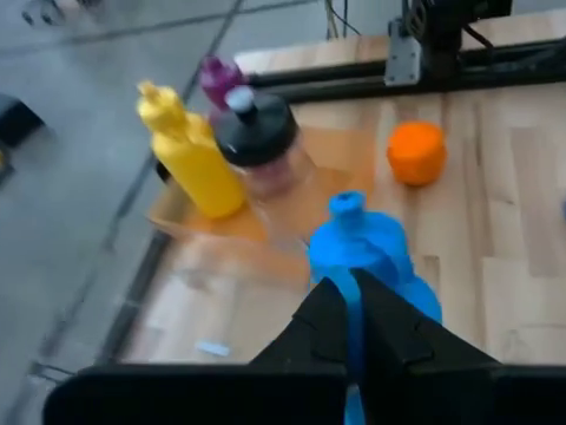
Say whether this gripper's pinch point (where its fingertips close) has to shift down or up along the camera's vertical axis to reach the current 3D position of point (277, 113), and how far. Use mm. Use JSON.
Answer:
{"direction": "up", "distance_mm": 97}

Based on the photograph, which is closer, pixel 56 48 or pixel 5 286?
pixel 5 286

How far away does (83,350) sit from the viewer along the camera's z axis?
44.8 cm

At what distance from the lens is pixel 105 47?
3205mm

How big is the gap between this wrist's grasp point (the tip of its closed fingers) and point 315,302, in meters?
0.029

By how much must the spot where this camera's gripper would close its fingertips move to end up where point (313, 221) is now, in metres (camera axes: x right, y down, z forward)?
(0.011, -0.011, 0.264)

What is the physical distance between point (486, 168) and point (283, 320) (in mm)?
309

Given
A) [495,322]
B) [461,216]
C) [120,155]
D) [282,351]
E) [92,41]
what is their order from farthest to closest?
[92,41]
[120,155]
[461,216]
[495,322]
[282,351]

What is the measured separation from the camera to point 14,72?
3.430m

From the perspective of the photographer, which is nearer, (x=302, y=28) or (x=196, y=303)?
(x=196, y=303)

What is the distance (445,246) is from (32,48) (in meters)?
4.353

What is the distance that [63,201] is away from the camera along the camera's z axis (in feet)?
7.072

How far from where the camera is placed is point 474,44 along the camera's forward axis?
0.578m

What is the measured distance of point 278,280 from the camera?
458 millimetres

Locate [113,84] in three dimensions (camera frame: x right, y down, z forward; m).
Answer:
(-1.185, -0.901, 2.784)

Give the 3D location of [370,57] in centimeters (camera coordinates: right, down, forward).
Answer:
(15.5, -27.2, 66.0)

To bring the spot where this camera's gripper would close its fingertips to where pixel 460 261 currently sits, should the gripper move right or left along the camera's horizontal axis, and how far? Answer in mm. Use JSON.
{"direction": "right", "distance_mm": 173}

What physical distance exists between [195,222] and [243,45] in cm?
234.7

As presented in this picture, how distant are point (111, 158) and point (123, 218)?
51.7 cm

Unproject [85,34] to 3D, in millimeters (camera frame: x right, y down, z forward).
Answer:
(-1733, -1565, 3501)

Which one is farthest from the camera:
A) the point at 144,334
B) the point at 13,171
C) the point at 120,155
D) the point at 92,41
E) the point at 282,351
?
the point at 92,41

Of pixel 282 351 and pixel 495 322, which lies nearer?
pixel 282 351

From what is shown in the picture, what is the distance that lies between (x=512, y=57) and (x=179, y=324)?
589 mm

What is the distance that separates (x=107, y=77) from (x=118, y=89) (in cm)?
25.2

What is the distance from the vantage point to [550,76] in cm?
49.4

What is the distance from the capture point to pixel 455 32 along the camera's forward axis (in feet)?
1.620

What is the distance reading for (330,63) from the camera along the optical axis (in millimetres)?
686
